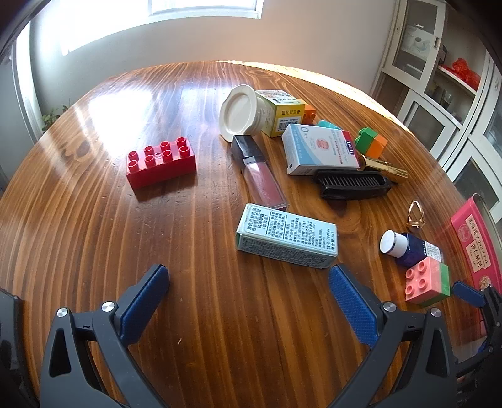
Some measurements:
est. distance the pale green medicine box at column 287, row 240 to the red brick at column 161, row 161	12 cm
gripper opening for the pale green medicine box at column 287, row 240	3 cm
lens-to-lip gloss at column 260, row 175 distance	15 cm
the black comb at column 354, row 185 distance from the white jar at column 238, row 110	15 cm
